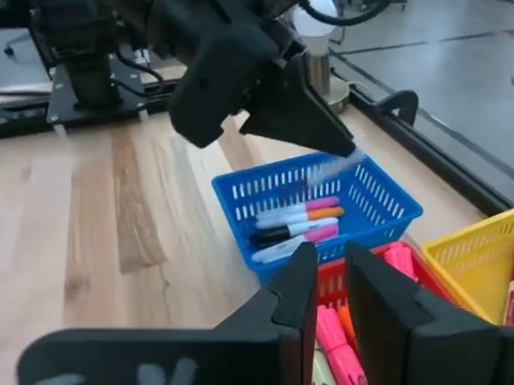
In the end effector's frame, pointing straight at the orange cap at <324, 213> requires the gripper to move down.
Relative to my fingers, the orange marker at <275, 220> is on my left.
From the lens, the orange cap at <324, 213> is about 34.6 cm away.
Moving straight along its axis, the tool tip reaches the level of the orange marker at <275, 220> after 21.0 cm.
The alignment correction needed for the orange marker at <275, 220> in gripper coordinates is 3.1 cm left and 8.7 cm down.
